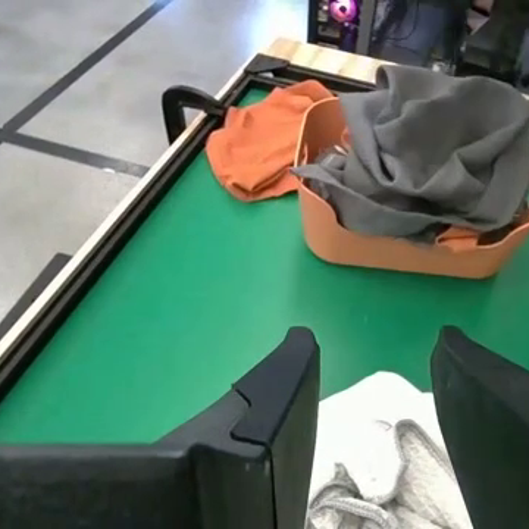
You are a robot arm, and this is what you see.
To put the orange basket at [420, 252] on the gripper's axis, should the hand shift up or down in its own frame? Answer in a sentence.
It's down.
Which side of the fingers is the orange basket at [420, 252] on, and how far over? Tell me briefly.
90 mm right, more or less.
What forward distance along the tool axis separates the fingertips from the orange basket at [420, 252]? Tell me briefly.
409 mm or so.
